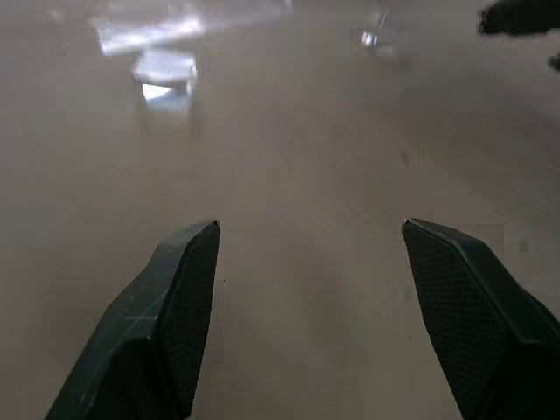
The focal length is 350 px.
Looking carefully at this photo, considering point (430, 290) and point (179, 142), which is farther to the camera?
point (179, 142)

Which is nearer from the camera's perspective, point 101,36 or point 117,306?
point 117,306

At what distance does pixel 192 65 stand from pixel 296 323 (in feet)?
0.504

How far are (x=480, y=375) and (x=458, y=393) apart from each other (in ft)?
0.036

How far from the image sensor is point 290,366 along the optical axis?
0.097 metres

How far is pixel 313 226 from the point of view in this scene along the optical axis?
143 millimetres

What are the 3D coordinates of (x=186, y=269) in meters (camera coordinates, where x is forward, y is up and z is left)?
(0.070, -0.012, 0.019)

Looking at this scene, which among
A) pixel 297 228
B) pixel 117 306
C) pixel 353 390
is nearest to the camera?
pixel 117 306

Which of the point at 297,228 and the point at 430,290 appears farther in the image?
the point at 297,228

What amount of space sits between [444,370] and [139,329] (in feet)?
0.214

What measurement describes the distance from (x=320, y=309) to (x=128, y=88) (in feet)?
0.464

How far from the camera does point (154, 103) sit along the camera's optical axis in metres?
0.170

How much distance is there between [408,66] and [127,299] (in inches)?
9.82

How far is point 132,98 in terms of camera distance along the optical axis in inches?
6.65

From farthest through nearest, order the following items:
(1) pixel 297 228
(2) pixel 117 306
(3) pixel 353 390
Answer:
(1) pixel 297 228 > (3) pixel 353 390 > (2) pixel 117 306

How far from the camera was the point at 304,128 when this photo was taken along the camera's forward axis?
0.183 m

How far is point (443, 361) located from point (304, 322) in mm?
45

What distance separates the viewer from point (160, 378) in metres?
0.060

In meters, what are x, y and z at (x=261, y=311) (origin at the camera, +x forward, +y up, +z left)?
(0.109, -0.031, 0.006)

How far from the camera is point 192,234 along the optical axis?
80 mm

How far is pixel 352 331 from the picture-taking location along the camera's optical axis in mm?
112

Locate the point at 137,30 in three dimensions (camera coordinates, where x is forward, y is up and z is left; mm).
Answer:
(200, 106, 83)

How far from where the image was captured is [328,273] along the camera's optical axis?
0.128 m
